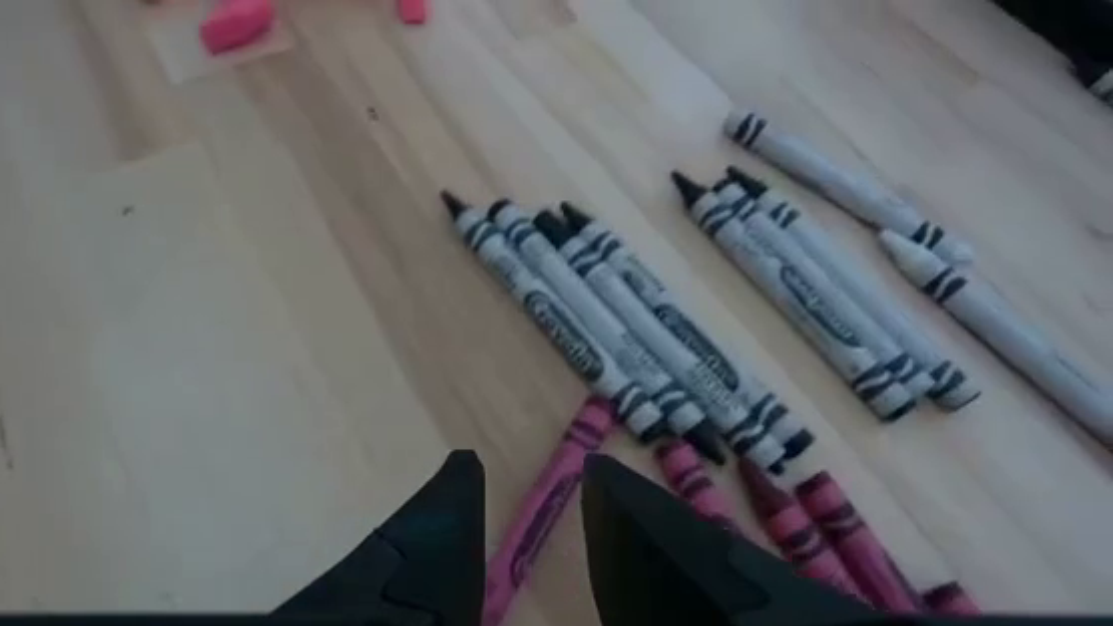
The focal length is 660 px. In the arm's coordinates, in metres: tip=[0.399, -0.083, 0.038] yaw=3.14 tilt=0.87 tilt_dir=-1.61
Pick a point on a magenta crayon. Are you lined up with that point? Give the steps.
Magenta crayon: pixel (536, 510)
Spot straight below the gripper: (517, 541)
Offset right in the picture ≈ 0.005 m
Offset up in the picture ≈ 0.007 m
Picture right, in the arm's axes = (cos(yaw), sin(yaw)) = (cos(3.14), sin(3.14)) = (-1.000, 0.002)
Picture up, in the arm's axes = (-sin(yaw), cos(yaw)) = (-0.002, -1.000)
Move = offset right × picture right + offset up × picture up = 0.005 × (-1.000, 0.002) + 0.007 × (-0.002, -1.000) = (-0.005, -0.007) m
New position = tip + move = (0.399, -0.083) + (-0.005, -0.007) = (0.394, -0.090) m
Length of the move = √((-0.005)² + (-0.007)²) = 0.009 m
Lined up (within 0.02 m)? 0.009 < 0.02, so yes
